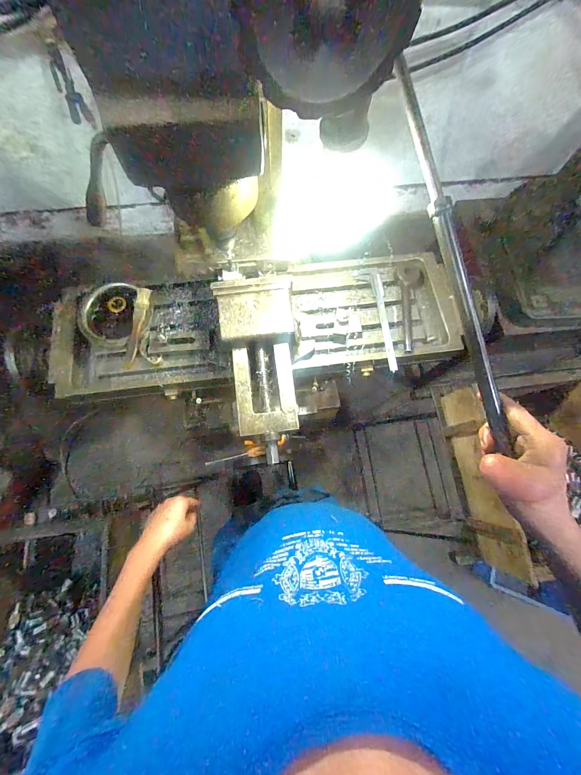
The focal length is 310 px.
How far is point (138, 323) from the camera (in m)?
0.560
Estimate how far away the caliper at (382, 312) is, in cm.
63.0
